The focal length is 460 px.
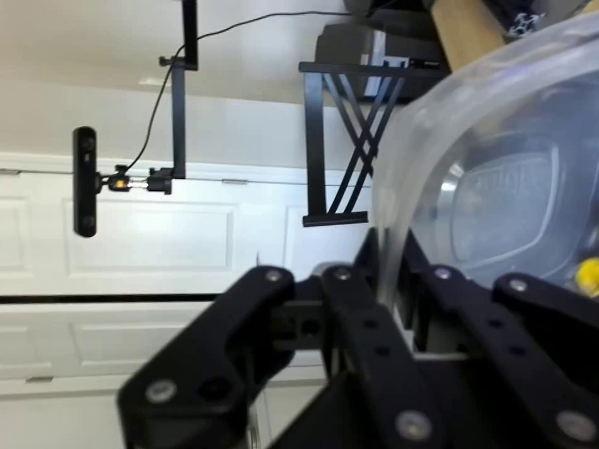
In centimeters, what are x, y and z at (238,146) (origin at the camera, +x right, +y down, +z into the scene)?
(-27.6, -35.2, 206.2)

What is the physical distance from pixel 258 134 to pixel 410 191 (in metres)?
1.952

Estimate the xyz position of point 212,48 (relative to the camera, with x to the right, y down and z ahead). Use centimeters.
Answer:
(-38.0, -77.0, 200.7)

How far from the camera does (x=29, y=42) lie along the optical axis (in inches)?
74.03

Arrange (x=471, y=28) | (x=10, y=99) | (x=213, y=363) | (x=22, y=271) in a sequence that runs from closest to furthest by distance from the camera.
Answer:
(x=213, y=363) < (x=471, y=28) < (x=10, y=99) < (x=22, y=271)

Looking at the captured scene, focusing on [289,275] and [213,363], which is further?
[289,275]

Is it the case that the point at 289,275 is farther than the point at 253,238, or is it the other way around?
the point at 253,238

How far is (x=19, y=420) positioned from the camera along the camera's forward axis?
8.406 feet

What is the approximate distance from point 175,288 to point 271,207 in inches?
26.04

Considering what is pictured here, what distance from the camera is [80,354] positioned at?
2.511 m

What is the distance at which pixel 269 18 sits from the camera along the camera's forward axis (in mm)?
1999

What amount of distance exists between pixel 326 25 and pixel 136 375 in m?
2.165

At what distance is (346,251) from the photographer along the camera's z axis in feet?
7.846

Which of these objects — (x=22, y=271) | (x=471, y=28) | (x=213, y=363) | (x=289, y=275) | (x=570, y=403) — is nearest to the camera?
(x=570, y=403)

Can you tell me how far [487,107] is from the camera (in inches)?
5.63

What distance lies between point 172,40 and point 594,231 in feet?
6.610

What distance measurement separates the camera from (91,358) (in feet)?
8.334

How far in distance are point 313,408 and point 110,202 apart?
2.192 m

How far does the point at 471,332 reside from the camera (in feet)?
0.330

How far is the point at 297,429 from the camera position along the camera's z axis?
8.2 cm

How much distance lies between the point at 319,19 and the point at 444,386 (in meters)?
2.157

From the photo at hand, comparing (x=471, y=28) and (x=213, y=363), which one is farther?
(x=471, y=28)

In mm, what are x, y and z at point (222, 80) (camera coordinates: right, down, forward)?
(-346, -650, 2066)
